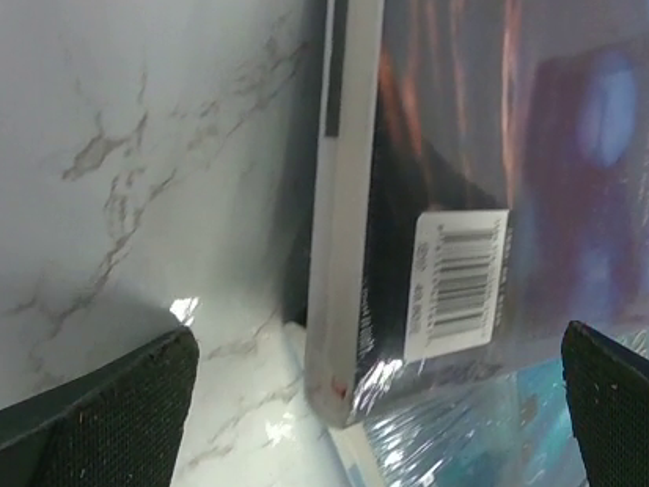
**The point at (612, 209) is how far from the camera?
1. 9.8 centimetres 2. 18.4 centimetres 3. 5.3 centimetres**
2.

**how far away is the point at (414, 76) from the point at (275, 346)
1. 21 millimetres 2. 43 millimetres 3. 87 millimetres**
3.

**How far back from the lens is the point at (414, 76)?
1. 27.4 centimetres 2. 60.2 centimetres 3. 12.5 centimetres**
3.

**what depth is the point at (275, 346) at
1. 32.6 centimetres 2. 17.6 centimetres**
2.

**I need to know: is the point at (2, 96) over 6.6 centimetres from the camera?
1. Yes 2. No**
1.

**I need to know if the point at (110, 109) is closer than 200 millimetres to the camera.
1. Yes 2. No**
1.

